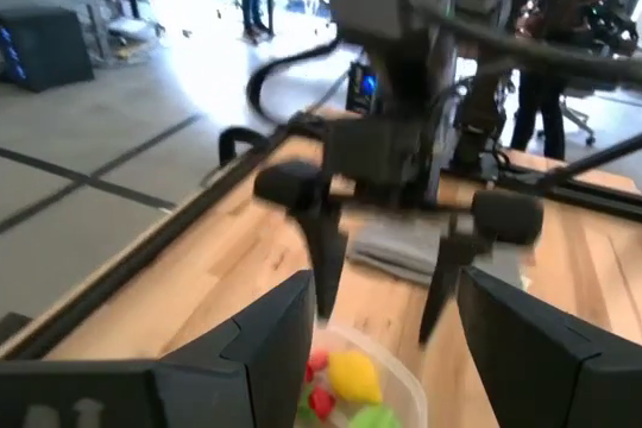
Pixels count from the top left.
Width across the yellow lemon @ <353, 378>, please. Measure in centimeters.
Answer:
4.5 cm
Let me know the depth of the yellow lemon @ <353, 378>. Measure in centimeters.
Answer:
35.0 cm
